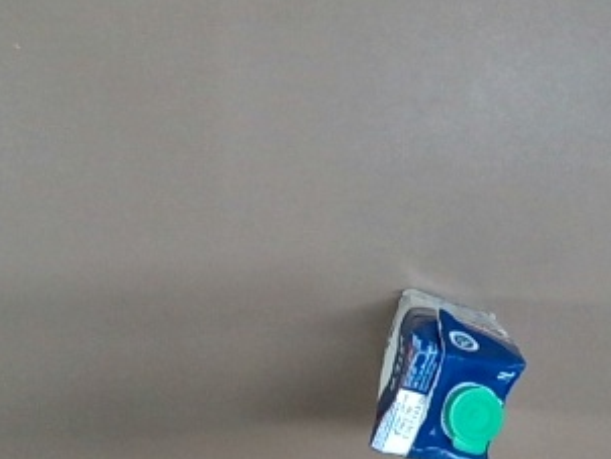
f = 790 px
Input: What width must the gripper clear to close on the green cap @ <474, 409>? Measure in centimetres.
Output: Approx. 3 centimetres
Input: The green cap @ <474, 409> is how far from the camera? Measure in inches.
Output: Approx. 16 inches
